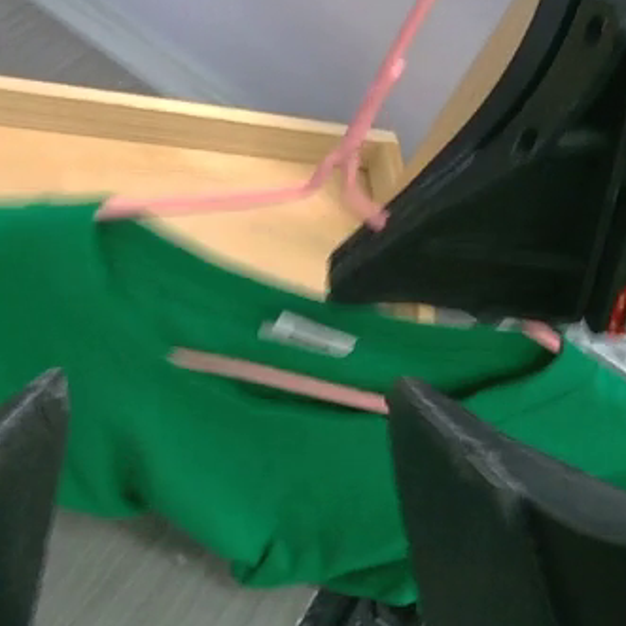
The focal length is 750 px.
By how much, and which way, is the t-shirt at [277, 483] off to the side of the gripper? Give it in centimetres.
1.8 centimetres to the right.
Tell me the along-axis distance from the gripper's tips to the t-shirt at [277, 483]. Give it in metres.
0.096 metres.
